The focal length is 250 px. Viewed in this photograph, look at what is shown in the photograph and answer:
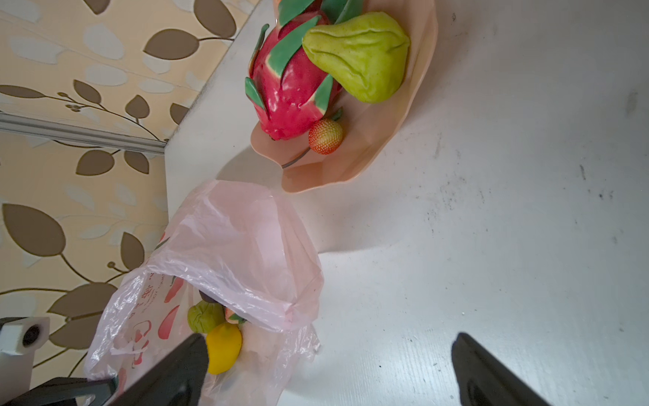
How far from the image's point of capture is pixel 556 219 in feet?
0.564

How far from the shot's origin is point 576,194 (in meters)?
0.165

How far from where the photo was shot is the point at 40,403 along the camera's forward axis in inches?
10.06

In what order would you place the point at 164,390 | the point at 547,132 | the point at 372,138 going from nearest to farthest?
the point at 164,390 → the point at 547,132 → the point at 372,138

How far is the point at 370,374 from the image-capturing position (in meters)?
0.274

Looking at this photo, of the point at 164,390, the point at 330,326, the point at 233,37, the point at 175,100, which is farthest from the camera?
the point at 175,100

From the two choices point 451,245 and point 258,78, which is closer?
point 451,245

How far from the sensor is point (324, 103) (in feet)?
0.841

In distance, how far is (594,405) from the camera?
0.156m

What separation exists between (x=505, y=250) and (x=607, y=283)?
56mm

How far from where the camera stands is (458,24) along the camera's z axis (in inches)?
8.67

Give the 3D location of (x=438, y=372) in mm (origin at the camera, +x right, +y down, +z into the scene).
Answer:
(104, 145, 224)

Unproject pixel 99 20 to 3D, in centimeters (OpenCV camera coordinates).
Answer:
(-41.3, -31.3, 46.9)

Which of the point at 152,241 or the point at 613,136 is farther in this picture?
the point at 152,241

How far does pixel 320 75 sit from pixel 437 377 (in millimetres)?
287

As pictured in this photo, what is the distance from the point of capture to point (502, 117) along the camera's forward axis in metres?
0.196

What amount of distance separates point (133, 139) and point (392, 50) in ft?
3.003

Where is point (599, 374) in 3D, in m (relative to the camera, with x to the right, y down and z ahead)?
(0.176, 0.103, 0.154)

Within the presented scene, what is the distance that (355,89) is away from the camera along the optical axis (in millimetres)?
223

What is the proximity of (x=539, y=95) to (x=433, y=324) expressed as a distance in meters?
0.195

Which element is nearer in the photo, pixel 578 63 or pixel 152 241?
pixel 578 63

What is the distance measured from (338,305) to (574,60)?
0.972 ft

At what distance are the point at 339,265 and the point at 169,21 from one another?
0.546m
